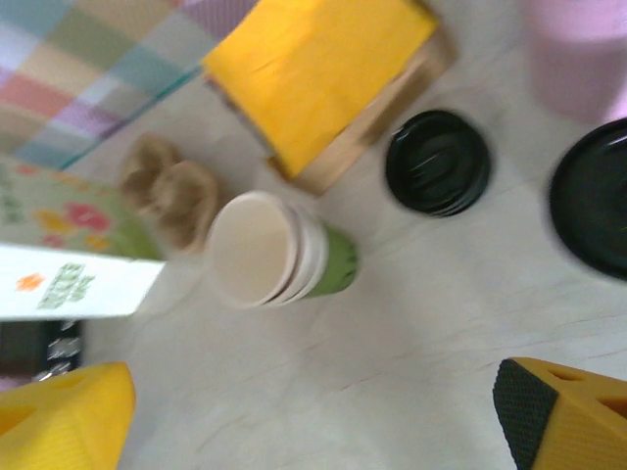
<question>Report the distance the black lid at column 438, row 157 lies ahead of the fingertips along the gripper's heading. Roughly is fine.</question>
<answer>Roughly 26 cm.</answer>
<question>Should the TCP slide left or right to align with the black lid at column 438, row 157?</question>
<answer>Right!</answer>
